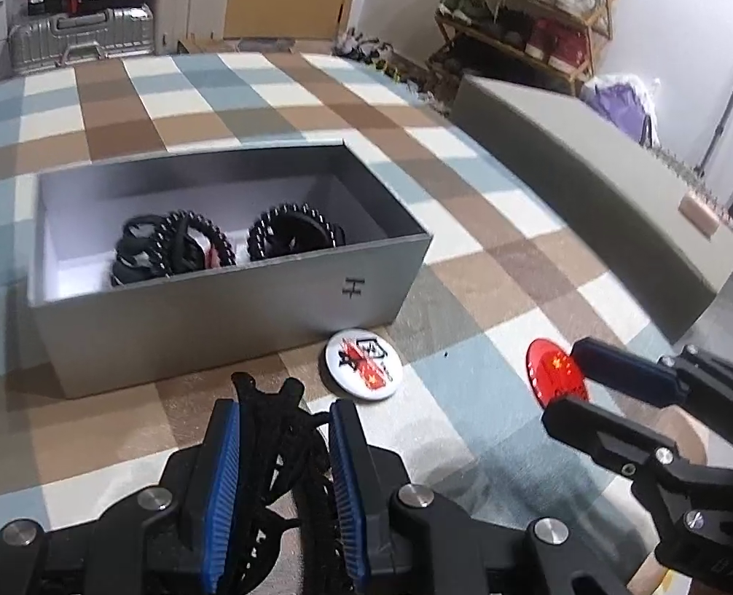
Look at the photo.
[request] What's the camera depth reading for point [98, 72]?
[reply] Approximately 41.6 cm.
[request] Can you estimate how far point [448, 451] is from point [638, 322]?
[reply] approx 24.9 cm
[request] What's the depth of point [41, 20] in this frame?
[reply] Maybe 88.1 cm.
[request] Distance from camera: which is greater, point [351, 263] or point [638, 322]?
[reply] I'd go with point [638, 322].
